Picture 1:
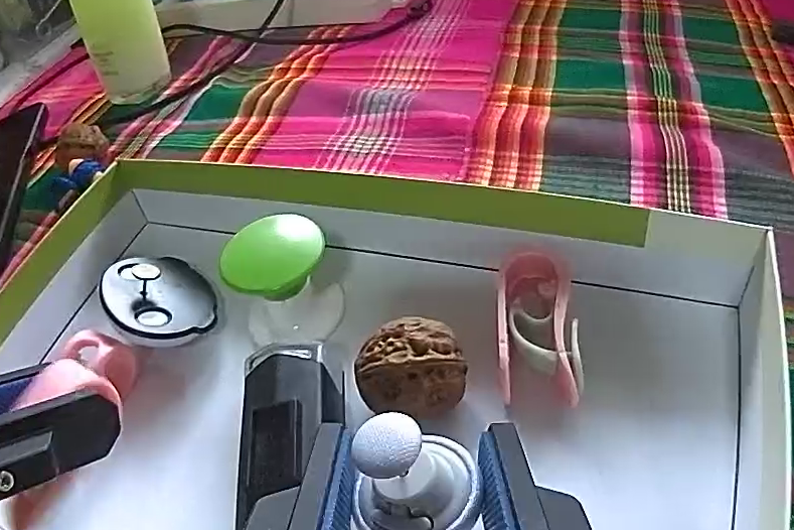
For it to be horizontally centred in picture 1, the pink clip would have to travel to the left.
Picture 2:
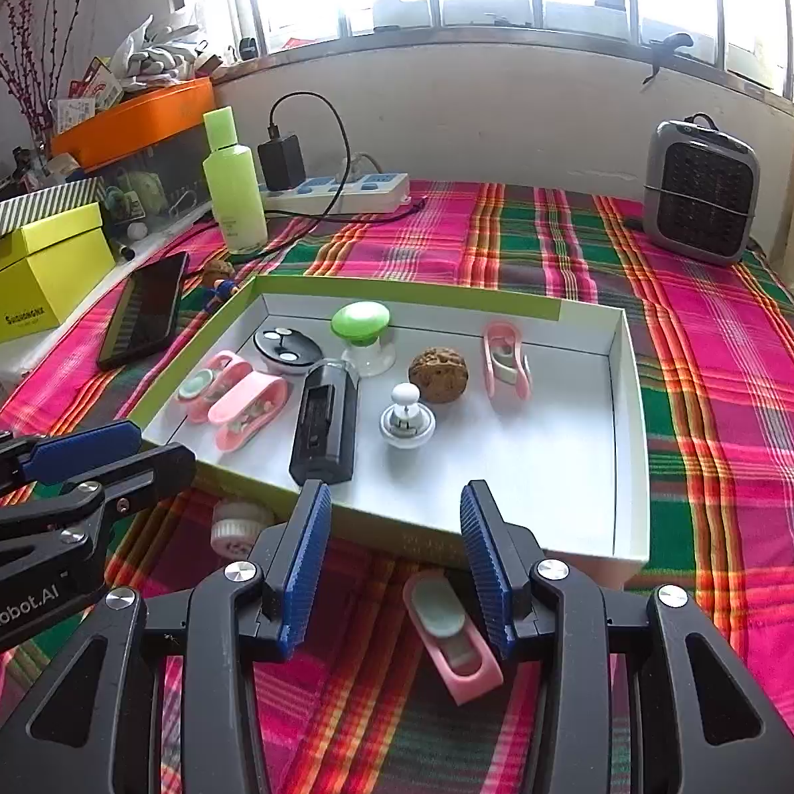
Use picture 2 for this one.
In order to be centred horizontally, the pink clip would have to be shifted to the right.
